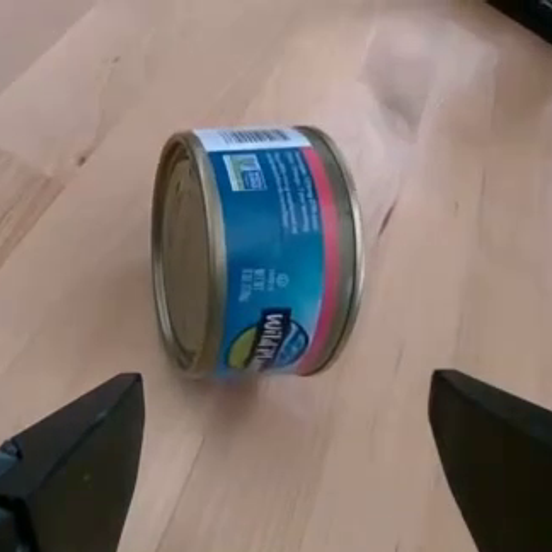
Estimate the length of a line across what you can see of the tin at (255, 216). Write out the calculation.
Physical size ≈ 7.1 cm
Edge pixels: (254, 127), (259, 371)
Size in the image = √((259 − 254)² + (371 − 127)²) = 244 px
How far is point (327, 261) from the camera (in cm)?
14.9
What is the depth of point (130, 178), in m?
0.239
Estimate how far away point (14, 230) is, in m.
0.209
